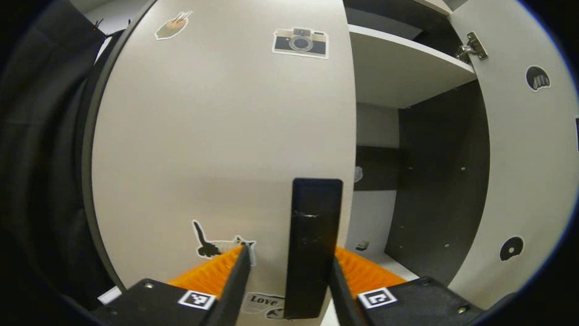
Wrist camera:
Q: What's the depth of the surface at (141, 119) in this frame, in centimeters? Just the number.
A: 13.8
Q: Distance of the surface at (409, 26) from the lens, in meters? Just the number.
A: 0.268
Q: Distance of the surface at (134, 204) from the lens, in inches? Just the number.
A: 5.5
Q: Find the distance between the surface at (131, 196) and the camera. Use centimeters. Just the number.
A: 13.8
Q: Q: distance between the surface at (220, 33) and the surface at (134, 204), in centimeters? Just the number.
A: 20.2
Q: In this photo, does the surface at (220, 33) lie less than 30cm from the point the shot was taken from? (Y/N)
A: Y
